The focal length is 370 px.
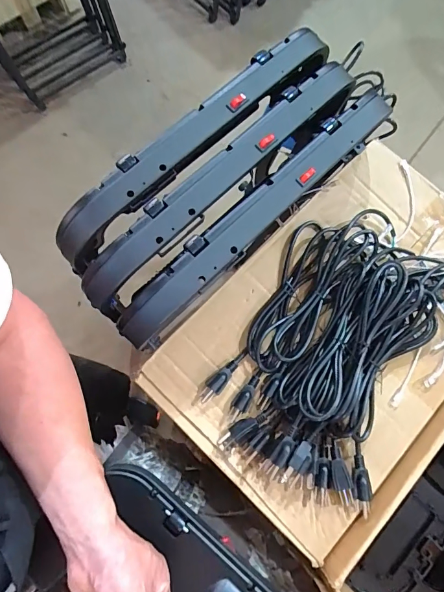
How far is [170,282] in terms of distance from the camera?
0.41m

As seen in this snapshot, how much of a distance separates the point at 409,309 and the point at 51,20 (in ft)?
7.94

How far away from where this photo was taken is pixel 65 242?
469 millimetres

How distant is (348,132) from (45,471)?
0.52 metres

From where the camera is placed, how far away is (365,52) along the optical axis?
3.257 ft

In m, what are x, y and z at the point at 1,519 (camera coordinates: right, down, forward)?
(-0.225, 0.228, 0.390)

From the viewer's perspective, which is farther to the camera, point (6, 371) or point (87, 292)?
point (87, 292)

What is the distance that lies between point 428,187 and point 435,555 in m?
0.58

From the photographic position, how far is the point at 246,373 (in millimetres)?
535

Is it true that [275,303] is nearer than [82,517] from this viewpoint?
No

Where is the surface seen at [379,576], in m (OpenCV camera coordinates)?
(0.243, 0.432, 0.584)

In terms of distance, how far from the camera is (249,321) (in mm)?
551

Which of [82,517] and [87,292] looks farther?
[87,292]

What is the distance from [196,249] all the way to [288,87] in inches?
9.81

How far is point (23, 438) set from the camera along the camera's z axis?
0.40 m

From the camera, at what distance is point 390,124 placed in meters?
0.61

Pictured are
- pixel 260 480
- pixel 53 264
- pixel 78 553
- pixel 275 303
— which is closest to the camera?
pixel 78 553

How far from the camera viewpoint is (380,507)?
46.8 cm

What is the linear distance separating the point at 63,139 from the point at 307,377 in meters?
1.69

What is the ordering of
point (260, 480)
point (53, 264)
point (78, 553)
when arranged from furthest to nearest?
point (53, 264) → point (260, 480) → point (78, 553)

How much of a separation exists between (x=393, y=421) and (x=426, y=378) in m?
0.08

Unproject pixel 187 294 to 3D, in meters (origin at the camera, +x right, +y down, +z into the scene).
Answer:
(-0.039, -0.002, 0.421)

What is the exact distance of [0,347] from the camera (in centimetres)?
38.4
